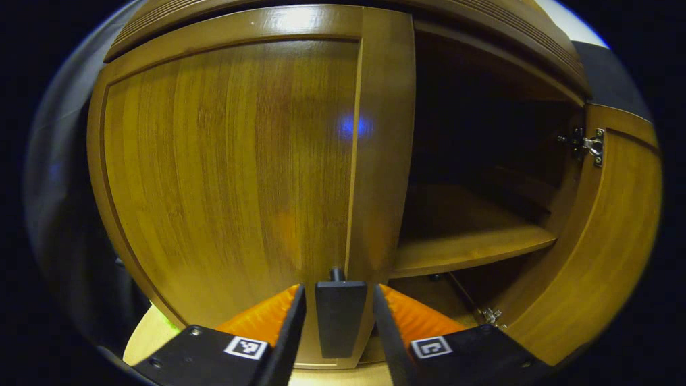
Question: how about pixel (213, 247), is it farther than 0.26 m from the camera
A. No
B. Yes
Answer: A

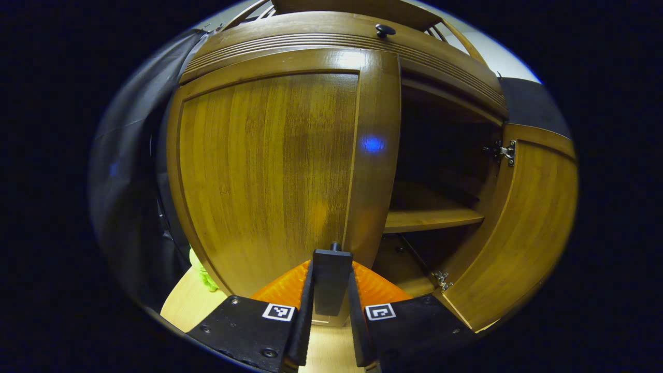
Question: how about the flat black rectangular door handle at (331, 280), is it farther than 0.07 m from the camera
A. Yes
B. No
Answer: A

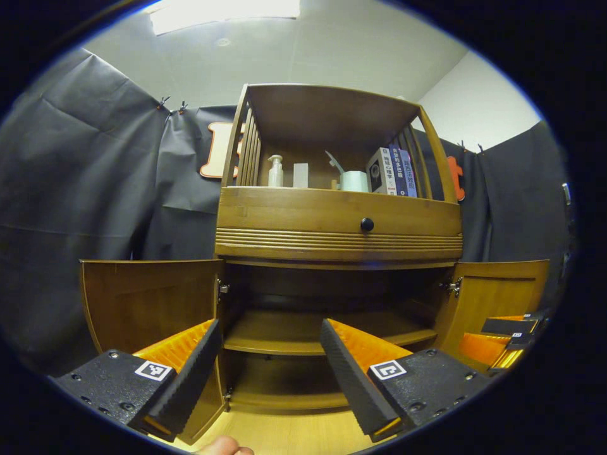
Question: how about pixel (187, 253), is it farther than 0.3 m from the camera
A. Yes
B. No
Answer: A

